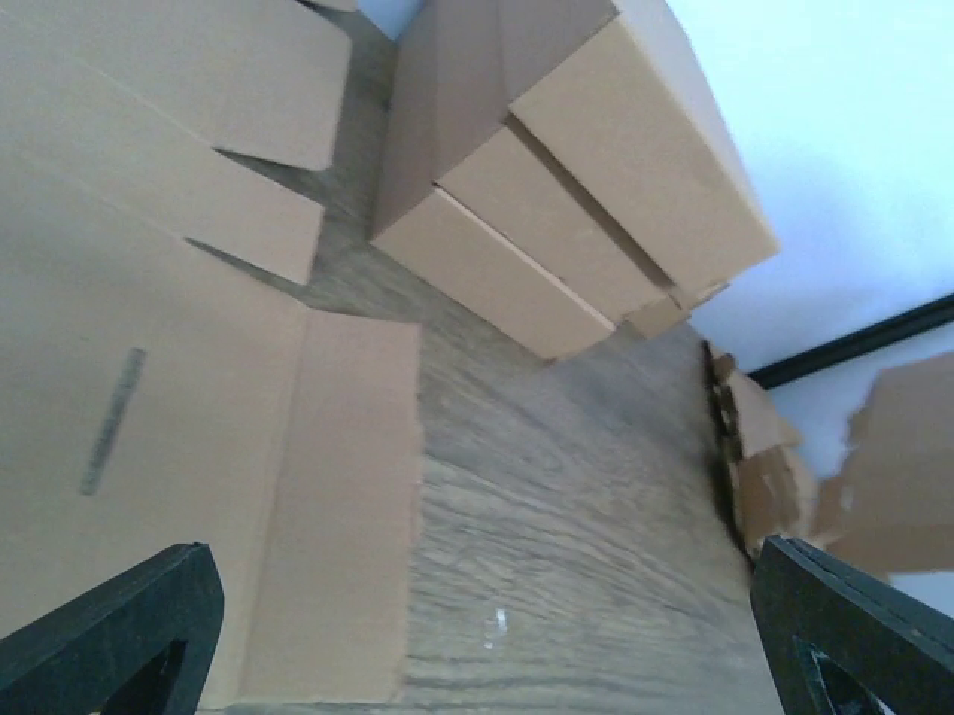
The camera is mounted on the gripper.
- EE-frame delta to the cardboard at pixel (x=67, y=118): left 174mm, up 63mm, forward 190mm
